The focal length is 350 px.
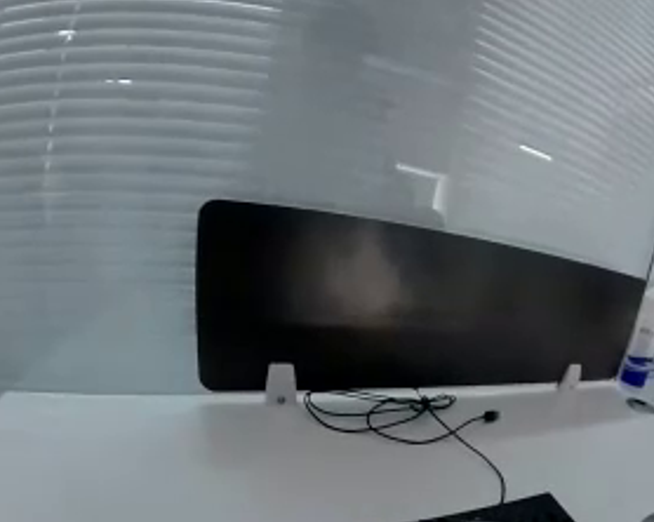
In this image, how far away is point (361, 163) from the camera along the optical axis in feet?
1.62

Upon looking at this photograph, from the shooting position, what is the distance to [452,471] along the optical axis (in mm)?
326

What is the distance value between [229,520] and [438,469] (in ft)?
0.73

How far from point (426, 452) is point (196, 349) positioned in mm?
334

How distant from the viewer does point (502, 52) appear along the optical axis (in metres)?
0.50

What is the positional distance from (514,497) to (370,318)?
11.36 inches

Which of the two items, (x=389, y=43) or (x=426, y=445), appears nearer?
(x=426, y=445)

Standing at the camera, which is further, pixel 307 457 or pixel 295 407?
pixel 295 407

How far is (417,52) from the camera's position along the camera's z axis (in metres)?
0.48

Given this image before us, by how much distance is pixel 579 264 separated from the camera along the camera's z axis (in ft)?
1.68

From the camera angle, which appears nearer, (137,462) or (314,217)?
(137,462)

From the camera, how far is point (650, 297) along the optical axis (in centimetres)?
55.6

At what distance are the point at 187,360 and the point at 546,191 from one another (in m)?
0.61

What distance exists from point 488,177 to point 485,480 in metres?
0.43

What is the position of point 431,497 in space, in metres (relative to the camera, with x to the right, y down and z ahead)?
(0.093, 0.232, 0.288)

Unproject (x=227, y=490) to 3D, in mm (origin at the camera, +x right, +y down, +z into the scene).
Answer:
(-107, 207, 299)

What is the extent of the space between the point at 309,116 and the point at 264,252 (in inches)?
7.37

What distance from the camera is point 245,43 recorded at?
46.1 centimetres

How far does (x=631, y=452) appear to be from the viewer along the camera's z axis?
0.34 meters

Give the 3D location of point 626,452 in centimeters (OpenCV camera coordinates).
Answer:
(42.2, 26.3, 33.5)

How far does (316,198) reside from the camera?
0.49m
